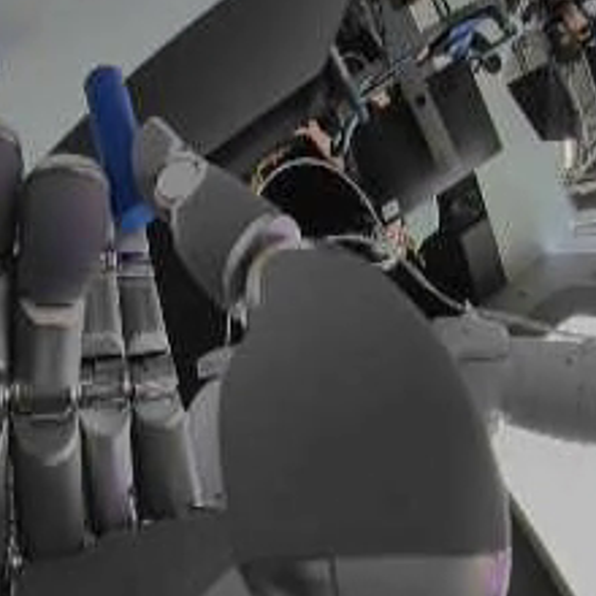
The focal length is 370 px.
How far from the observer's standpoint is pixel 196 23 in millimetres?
218

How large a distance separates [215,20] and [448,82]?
1214 millimetres

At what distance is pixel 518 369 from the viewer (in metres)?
0.376

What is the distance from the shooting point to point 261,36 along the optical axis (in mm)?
311

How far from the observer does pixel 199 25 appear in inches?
8.81

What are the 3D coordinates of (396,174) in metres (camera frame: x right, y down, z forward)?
(0.355, -0.339, 1.259)

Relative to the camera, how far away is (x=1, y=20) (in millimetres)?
91

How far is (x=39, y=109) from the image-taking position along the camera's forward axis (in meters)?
0.162

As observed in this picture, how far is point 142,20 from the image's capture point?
0.167 metres

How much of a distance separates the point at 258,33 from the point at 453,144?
1104mm

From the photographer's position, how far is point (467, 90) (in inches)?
46.44

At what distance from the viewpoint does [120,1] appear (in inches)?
5.49

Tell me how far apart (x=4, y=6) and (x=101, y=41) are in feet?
0.239

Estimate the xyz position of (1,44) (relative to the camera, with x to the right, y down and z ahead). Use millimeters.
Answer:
(-114, -86, 101)

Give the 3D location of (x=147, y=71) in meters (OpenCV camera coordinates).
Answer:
(-0.104, -0.136, 0.234)
